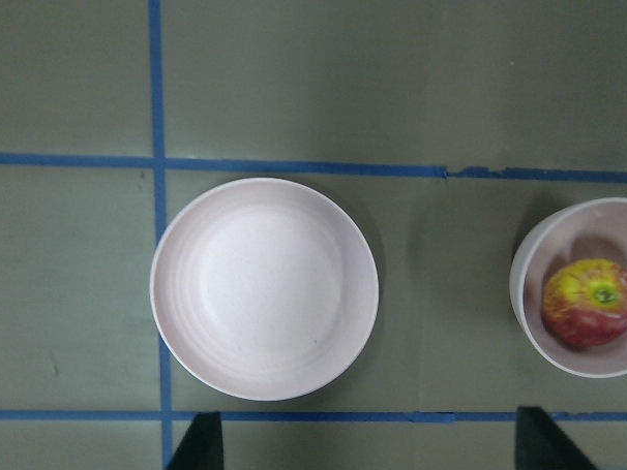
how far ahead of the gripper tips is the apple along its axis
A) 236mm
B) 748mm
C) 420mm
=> A
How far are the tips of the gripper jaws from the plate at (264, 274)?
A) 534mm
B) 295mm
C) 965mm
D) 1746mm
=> B
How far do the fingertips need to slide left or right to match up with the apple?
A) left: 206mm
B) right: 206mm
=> B
